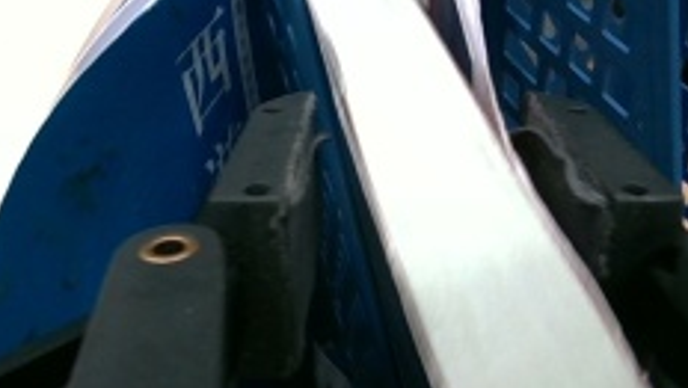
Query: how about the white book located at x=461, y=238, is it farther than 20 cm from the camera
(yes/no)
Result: no
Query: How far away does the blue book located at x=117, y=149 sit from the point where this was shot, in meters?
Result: Looks like 0.119 m.
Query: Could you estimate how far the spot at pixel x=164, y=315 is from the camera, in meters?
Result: 0.065 m, roughly.
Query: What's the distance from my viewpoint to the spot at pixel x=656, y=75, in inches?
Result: It's roughly 5.9 in from the lens.
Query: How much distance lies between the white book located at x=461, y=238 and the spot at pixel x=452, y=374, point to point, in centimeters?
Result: That's roughly 1.6 cm.
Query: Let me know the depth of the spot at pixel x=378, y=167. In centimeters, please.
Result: It's roughly 7.8 cm from the lens.
